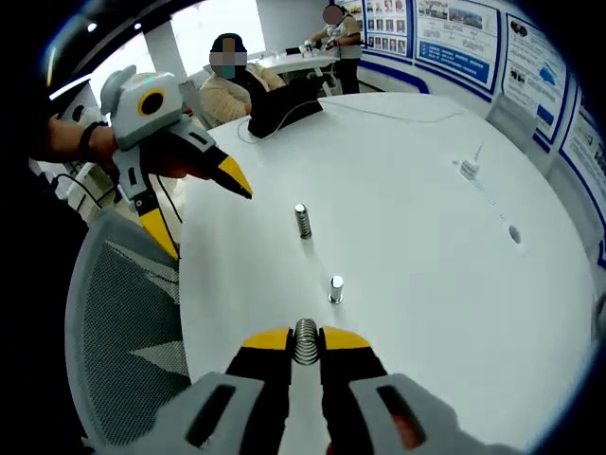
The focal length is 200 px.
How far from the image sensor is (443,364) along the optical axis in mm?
159

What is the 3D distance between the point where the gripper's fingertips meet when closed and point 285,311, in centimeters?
10.9

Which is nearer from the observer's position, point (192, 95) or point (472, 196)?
point (472, 196)

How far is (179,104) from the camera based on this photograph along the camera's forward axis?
0.452 ft

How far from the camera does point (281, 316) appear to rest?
0.731ft

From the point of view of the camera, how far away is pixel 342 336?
9.1cm

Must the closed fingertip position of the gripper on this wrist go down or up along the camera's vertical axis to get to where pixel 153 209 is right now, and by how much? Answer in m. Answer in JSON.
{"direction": "up", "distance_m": 0.084}

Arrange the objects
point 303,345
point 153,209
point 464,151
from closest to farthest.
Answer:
point 303,345
point 153,209
point 464,151

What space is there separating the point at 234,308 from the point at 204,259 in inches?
3.87

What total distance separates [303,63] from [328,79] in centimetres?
43.3

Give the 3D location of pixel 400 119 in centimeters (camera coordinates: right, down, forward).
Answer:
(27.1, -33.3, 46.4)

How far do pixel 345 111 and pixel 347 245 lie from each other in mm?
457

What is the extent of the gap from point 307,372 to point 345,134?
47.0 centimetres

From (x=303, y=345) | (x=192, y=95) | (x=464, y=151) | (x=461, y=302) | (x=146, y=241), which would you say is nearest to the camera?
(x=303, y=345)

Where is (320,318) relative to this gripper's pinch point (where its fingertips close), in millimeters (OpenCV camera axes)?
(12, 35, 91)

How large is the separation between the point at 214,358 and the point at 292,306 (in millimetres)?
125

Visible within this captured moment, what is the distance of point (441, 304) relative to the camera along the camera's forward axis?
201 mm

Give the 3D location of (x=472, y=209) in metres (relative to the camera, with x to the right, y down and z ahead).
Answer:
(0.306, -0.047, 0.273)

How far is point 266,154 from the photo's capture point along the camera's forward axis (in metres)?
0.410

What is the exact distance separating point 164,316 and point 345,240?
12.11 inches

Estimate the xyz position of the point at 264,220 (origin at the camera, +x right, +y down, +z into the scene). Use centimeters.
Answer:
(-6.6, -2.2, 30.6)

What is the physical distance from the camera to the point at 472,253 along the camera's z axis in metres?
0.229

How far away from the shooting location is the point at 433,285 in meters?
0.217

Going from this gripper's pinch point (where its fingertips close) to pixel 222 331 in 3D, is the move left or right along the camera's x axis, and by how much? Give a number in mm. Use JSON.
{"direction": "left", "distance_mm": 112}

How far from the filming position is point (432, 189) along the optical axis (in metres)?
0.307

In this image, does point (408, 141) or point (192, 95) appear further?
point (192, 95)

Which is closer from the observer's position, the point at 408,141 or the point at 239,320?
the point at 239,320
